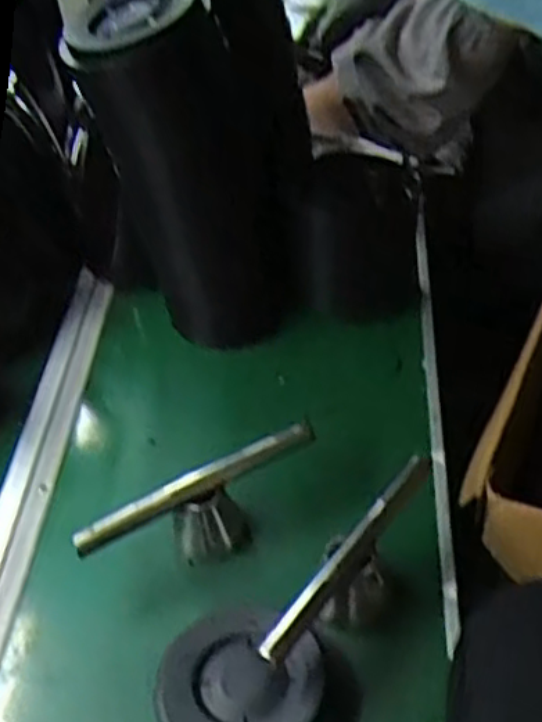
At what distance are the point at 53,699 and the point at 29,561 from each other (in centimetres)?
12.3

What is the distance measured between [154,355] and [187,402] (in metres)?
0.088

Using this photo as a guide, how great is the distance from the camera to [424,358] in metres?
0.829

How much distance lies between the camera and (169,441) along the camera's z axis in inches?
30.08

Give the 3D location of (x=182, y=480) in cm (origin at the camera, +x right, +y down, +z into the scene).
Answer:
(-6.7, 9.0, 64.8)

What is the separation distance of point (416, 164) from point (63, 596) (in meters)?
0.602

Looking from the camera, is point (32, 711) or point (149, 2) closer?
point (32, 711)

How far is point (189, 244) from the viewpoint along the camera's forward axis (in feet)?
2.706

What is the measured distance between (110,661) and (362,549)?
200mm

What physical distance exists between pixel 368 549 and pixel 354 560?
13mm

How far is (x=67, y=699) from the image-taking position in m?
0.592

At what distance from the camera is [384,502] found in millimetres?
616

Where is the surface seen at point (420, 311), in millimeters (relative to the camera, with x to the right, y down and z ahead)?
(150, -49, 868)

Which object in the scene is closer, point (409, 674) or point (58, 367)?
point (409, 674)

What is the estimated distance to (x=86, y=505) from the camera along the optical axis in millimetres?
720

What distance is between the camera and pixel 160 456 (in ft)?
2.468

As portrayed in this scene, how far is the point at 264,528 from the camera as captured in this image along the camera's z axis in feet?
2.237

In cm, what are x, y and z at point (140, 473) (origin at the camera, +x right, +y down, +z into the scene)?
(-11.2, 9.7, 74.4)

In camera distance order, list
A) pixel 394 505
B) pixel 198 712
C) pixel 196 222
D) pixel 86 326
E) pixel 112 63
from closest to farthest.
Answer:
pixel 198 712
pixel 394 505
pixel 112 63
pixel 196 222
pixel 86 326

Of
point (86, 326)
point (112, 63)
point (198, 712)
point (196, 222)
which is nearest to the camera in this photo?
point (198, 712)

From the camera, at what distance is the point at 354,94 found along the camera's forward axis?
0.915m
